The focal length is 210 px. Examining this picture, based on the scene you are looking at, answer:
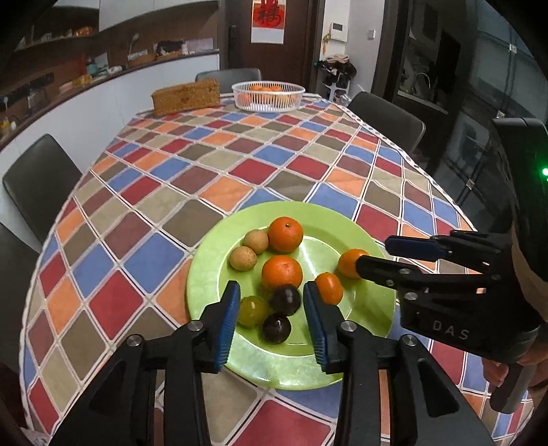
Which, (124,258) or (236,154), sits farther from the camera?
(236,154)

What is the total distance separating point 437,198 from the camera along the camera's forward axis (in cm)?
36.6

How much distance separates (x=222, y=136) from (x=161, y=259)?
35.7cm

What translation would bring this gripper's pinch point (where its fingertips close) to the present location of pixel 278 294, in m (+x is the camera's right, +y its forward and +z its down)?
(0.005, 0.034, 0.015)

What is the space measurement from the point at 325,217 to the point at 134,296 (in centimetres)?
25.8

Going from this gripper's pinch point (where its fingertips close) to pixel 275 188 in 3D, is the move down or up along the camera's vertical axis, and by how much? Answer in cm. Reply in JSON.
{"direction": "up", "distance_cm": 10.7}

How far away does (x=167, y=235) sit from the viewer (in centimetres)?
26.1

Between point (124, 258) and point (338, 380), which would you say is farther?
point (124, 258)

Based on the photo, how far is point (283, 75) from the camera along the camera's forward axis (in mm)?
1807

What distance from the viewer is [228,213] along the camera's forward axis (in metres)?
0.292

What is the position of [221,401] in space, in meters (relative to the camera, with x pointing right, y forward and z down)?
(-0.045, 0.140, 0.150)

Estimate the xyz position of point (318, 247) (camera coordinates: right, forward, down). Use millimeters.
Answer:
(57, 253, 17)

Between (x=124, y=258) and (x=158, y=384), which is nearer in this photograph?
(x=158, y=384)

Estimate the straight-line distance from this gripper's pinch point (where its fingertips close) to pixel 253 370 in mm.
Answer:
82

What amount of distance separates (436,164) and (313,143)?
124.2cm

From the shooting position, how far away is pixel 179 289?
212 millimetres

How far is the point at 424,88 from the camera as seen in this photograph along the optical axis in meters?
1.737

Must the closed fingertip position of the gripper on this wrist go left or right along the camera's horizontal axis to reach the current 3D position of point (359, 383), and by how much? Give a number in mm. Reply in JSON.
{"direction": "right", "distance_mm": 27}

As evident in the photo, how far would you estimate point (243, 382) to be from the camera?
0.508 feet

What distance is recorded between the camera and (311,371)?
0.150 meters

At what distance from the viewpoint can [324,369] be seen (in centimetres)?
6.7

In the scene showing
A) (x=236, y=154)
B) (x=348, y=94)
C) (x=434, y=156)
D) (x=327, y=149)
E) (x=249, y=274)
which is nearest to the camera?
(x=249, y=274)

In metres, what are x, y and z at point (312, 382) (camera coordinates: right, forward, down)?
(0.034, 0.142, 0.123)

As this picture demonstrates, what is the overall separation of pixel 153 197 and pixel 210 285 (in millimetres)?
209

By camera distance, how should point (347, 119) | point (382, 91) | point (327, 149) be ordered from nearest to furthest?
1. point (327, 149)
2. point (347, 119)
3. point (382, 91)

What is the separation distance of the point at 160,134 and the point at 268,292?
0.548 meters

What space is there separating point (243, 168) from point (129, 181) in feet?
0.768
